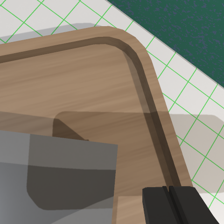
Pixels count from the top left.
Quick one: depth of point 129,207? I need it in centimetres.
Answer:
14.0 centimetres
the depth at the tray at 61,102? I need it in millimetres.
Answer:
143 millimetres
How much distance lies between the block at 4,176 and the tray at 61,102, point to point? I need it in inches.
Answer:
1.9 inches
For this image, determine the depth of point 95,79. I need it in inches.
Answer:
5.9 inches
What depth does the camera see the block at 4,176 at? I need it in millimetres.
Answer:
104 millimetres
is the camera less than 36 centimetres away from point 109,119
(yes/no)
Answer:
Yes
